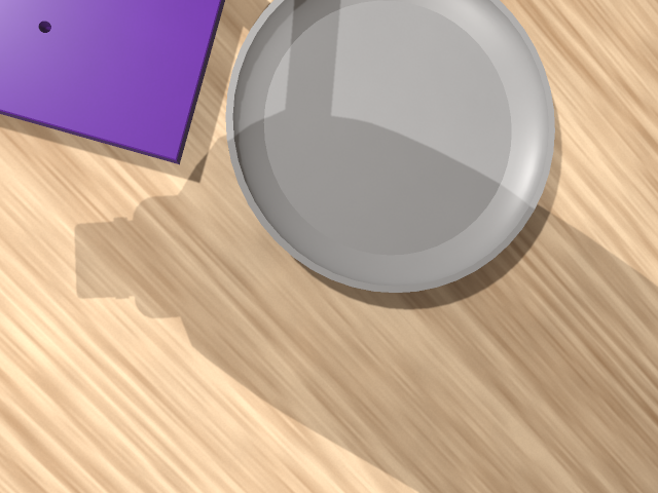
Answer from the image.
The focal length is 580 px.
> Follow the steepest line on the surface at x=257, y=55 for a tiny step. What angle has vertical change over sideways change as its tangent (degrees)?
about 36°
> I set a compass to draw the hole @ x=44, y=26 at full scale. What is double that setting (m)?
about 0.005 m
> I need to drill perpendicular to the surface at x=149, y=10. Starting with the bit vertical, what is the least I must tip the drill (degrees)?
about 0°
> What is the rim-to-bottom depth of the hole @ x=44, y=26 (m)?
about 0.006 m
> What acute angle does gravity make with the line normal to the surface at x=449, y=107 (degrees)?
about 0°
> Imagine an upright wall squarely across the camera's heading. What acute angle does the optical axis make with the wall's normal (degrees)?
about 81°
